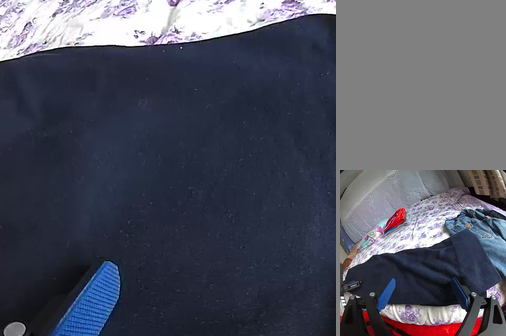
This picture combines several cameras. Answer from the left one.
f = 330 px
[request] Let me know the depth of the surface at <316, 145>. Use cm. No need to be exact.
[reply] The camera is separated from the surface at <316, 145> by 13cm.
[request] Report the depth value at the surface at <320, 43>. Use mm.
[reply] From the viewpoint of this photo, the surface at <320, 43> is 162mm away.
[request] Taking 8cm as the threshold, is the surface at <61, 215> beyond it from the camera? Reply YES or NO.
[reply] YES
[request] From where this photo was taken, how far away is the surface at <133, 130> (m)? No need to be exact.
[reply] From the lens, the surface at <133, 130> is about 0.16m away.
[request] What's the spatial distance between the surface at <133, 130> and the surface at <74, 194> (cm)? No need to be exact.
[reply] A straight line from the surface at <133, 130> to the surface at <74, 194> would be 4cm long.
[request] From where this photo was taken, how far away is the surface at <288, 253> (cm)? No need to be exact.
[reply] In camera coordinates, the surface at <288, 253> has a depth of 11cm.
